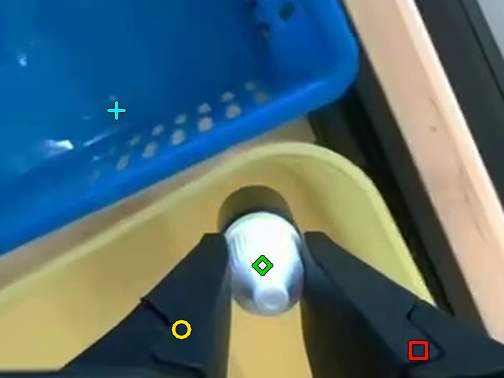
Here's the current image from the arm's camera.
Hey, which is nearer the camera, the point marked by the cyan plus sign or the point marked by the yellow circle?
The point marked by the yellow circle
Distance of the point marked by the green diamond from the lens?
~101 millimeters
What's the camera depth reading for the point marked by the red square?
~64 millimeters
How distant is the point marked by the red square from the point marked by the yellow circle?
~28 millimeters
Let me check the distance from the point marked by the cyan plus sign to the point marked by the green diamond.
~78 millimeters
